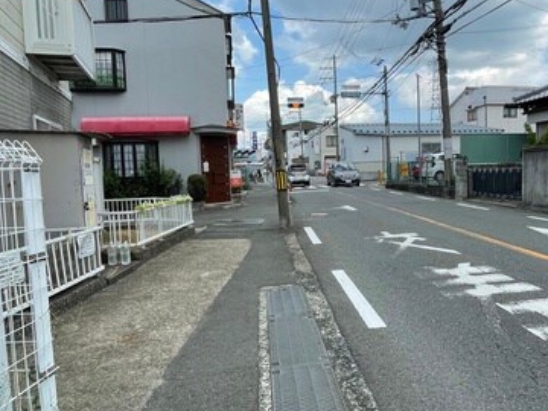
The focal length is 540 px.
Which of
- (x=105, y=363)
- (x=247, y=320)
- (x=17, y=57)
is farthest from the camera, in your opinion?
(x=17, y=57)

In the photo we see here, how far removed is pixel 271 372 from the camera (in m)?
4.24

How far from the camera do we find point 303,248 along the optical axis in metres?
10.4

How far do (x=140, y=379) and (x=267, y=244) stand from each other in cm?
715

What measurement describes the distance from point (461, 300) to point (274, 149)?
9027mm

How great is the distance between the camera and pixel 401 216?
15054 millimetres

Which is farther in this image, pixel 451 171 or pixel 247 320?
pixel 451 171

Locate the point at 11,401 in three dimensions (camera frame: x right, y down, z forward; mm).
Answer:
(-1195, 903, 2604)

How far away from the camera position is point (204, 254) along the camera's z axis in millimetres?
10179

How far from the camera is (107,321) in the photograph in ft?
19.4

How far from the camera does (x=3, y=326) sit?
2658mm

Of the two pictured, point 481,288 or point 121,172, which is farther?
point 121,172

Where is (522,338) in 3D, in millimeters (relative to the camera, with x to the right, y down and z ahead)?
(2150, 1151, 4446)

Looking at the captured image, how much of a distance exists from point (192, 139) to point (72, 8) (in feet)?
38.6

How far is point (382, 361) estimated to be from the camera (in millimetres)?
4275

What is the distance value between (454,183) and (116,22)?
15.6 meters

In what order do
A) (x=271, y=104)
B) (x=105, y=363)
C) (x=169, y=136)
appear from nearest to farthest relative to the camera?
(x=105, y=363)
(x=271, y=104)
(x=169, y=136)

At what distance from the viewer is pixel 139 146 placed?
74.5 feet

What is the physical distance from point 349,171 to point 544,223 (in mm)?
27012

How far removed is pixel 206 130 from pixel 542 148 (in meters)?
12.9

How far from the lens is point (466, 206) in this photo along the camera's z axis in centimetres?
1836

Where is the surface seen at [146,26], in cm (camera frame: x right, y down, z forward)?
(-513, -735, 2292)

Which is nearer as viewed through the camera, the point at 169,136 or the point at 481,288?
the point at 481,288
